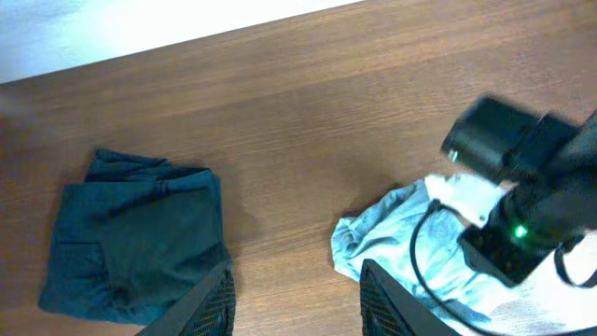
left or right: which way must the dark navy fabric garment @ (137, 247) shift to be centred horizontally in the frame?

Right

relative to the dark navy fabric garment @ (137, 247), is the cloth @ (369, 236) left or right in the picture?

Right

